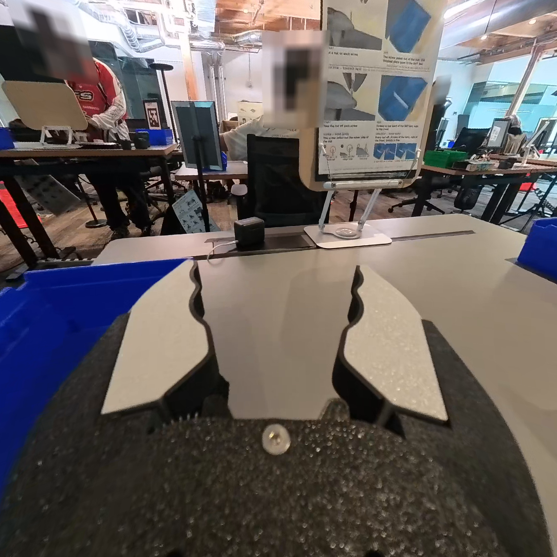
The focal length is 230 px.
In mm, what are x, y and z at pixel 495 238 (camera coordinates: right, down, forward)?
(656, -120, 705)

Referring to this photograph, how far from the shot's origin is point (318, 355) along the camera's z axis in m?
0.330

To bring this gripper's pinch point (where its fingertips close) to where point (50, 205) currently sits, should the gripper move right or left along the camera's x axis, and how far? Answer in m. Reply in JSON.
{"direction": "left", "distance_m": 2.067}

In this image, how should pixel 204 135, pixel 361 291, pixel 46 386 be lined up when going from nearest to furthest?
pixel 361 291 → pixel 46 386 → pixel 204 135

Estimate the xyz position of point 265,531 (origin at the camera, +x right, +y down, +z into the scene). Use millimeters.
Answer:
(-2, 41, 38)

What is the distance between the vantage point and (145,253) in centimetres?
58.4

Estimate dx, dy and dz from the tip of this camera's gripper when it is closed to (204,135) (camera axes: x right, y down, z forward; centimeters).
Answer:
(-37.3, -71.6, 104.5)

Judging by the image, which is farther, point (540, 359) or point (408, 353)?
point (540, 359)

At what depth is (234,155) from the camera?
1.290 meters

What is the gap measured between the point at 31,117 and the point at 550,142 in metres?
5.249

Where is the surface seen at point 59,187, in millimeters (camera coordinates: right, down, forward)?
(-1923, -798, 2050)

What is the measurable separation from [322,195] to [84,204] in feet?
12.984

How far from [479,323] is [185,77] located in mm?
6534

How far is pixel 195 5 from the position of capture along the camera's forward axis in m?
3.670

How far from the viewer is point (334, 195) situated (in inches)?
162.81

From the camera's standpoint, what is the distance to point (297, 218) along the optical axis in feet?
4.441

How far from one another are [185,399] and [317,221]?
1.391m

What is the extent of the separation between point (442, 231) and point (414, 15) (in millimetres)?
530

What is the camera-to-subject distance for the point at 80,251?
221.7cm

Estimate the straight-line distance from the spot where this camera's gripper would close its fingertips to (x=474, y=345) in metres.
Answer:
0.376

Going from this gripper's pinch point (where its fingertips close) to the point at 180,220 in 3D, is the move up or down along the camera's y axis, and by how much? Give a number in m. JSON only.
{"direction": "up", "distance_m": 0.444}

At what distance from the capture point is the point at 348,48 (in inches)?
18.57

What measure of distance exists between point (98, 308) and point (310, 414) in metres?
0.336

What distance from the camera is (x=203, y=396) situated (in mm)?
72

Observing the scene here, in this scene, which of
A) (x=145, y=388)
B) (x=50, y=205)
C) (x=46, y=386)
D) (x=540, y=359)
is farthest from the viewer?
(x=50, y=205)

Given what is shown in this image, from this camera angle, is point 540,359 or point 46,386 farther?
point 540,359

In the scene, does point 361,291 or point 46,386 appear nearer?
point 361,291
